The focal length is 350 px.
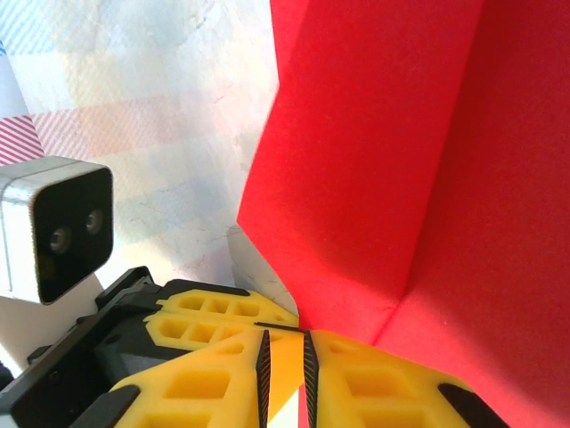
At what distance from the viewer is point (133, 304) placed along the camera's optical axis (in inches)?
5.81

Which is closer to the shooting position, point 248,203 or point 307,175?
point 307,175

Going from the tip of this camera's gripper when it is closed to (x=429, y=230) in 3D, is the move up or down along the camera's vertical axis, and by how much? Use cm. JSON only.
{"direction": "up", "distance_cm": 3.1}

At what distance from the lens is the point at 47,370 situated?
0.11m

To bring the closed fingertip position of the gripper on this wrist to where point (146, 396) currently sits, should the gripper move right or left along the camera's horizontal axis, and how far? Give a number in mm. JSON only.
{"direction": "left", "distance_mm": 24}

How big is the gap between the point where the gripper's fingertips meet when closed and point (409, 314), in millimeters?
37

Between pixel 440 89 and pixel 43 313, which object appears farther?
pixel 43 313

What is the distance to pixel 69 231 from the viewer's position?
0.413 feet

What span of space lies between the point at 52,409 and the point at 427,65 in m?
0.15

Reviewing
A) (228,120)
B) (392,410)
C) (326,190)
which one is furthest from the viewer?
(228,120)

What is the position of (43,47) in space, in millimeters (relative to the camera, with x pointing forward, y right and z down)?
(319, -219, -154)

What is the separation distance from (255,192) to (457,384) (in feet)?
0.31

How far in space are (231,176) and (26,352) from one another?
107mm

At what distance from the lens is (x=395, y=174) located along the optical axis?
8.9cm

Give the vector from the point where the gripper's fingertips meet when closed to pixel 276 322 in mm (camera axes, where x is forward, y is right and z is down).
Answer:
(49, -3, 8)

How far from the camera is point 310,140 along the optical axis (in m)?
0.11

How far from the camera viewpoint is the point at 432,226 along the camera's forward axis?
8.6 cm

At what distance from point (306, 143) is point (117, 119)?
0.18 meters

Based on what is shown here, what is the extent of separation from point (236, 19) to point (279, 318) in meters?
0.11

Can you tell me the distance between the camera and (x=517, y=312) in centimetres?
7.7

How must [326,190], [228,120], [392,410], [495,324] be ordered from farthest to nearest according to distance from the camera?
[228,120], [326,190], [495,324], [392,410]

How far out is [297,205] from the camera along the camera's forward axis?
12.2cm

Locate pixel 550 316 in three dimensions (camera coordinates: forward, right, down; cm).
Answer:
(7.3, 5.7, 2.1)

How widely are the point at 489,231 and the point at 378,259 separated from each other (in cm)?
3.2

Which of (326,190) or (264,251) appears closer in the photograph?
(326,190)

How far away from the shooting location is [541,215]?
6.8 centimetres

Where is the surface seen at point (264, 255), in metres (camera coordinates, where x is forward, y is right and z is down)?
(0.149, -0.007, 0.017)
